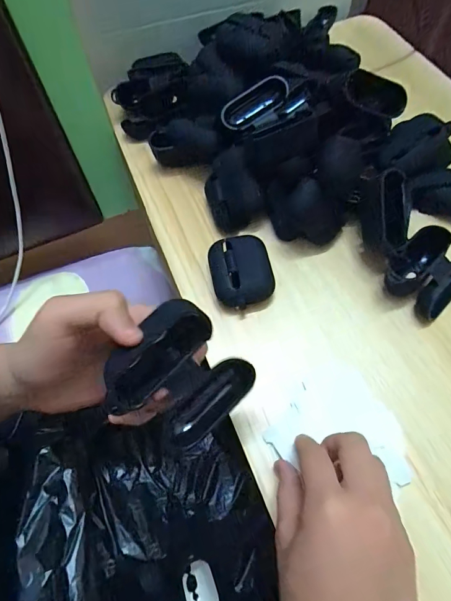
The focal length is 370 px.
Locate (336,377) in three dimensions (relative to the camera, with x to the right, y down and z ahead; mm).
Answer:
(88, 61, 290)

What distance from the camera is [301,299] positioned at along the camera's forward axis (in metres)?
0.32

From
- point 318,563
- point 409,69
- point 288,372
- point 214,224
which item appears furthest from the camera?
point 409,69

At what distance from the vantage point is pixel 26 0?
1.340 feet

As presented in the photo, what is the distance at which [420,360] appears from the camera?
292mm

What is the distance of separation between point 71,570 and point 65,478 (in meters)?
0.06

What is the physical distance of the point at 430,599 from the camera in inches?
8.99

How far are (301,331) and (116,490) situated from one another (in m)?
0.21

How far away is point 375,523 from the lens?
0.583ft

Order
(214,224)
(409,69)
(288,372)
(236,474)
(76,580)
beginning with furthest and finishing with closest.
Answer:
(409,69), (214,224), (236,474), (288,372), (76,580)

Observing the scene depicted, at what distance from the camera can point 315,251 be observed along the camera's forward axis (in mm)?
342

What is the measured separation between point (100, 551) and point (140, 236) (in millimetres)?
381

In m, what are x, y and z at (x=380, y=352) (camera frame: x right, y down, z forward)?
(0.127, 0.042, 0.298)

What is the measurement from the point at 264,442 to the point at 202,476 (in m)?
0.09

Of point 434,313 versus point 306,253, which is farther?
point 306,253

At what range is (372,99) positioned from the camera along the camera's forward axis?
12.94 inches

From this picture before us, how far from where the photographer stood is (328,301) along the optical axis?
0.32m

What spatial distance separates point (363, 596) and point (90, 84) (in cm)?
67.7

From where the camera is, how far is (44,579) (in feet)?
0.77

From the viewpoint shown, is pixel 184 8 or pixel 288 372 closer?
pixel 288 372

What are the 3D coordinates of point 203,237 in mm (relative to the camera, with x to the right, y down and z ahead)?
(-23, -65, 375)

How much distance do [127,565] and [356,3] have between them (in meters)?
0.73
